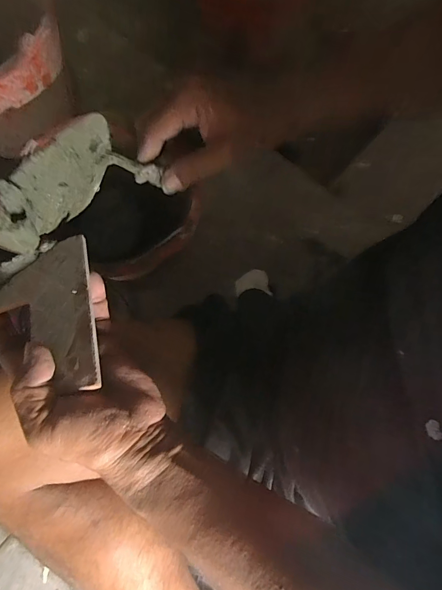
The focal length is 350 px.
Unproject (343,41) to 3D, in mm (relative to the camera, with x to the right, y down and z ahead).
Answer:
(229, -489, 743)

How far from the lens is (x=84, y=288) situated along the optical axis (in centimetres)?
27.5

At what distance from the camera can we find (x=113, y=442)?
23.1 centimetres

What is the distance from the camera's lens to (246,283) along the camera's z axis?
46.7cm

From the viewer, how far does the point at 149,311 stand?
1.638ft

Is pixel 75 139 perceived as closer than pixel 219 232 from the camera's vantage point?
Yes

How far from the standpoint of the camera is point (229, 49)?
756 millimetres

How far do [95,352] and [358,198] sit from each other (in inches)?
23.30

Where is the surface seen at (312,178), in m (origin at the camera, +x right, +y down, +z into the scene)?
(0.162, -0.210, 0.681)

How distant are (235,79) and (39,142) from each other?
19.98 inches

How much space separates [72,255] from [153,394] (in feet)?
0.437

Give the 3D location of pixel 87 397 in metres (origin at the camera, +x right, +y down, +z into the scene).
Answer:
(-0.097, 0.075, 0.241)

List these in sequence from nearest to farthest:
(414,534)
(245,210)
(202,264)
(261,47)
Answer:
(414,534), (202,264), (245,210), (261,47)

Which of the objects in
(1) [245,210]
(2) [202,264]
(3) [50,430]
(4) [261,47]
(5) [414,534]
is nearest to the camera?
(3) [50,430]

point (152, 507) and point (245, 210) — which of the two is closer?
point (152, 507)

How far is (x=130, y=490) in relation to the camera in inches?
9.19

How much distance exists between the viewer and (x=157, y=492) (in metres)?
0.234

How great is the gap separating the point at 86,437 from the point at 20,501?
14.3 cm

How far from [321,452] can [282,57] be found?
77.6cm

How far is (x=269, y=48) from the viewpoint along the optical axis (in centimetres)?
76.0

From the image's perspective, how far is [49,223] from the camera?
292 millimetres

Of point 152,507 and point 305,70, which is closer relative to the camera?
point 152,507

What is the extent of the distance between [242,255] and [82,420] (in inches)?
16.39
